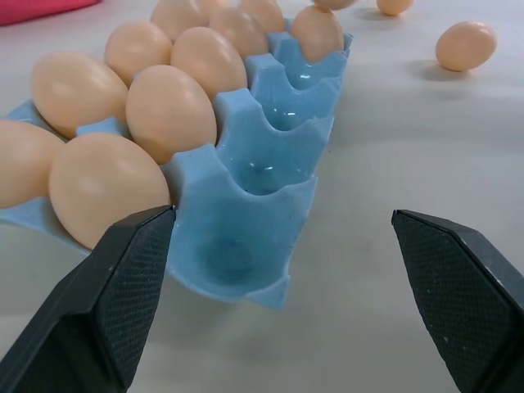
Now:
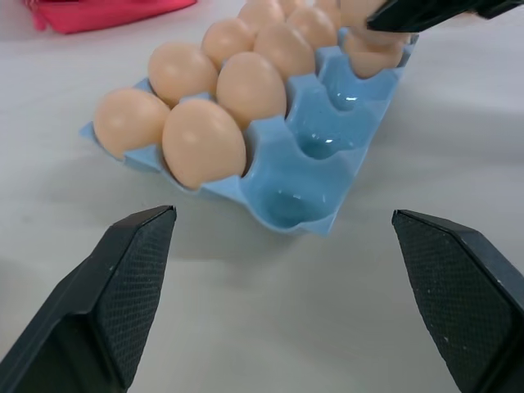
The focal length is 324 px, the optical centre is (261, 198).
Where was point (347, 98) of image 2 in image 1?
[286, 113]
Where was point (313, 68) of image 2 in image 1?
[245, 81]
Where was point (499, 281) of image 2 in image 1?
on the gripper
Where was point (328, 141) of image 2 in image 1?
[269, 168]
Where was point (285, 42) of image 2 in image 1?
[208, 51]
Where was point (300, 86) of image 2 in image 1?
[230, 104]
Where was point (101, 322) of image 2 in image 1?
on the gripper
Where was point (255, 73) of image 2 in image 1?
[174, 91]
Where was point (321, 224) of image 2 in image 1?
[275, 296]
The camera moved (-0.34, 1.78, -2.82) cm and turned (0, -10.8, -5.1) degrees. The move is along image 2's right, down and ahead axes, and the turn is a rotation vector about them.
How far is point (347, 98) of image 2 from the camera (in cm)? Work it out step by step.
Same point in image 1: (286, 113)
Lens distortion: small
Without the rotation = (286, 113) rotated by (0, 10.8, 5.1) degrees = (357, 115)
Parallax in y = 115 - 98 = 17 px
Pixels from centre = 115 - 198 = -83 px
Depth = (focal length * move down - pixels from centre * move ahead) / parallax = (324 * 1.78 - (-83) * (-2.82)) / 17 = (576.72 - 234.06) / 17 = 342.66 / 17 = 20.2 cm
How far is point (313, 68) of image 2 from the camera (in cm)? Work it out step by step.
Same point in image 1: (245, 81)
Lens distortion: small
Without the rotation = (245, 81) rotated by (0, 10.8, 5.1) degrees = (317, 81)
Parallax in y = 81 - 68 = 13 px
Pixels from centre = 81 - 198 = -117 px
Depth = (focal length * move down - pixels from centre * move ahead) / parallax = (324 * 1.78 - (-117) * (-2.82)) / 13 = (576.72 - 329.94) / 13 = 246.78 / 13 = 19.0 cm
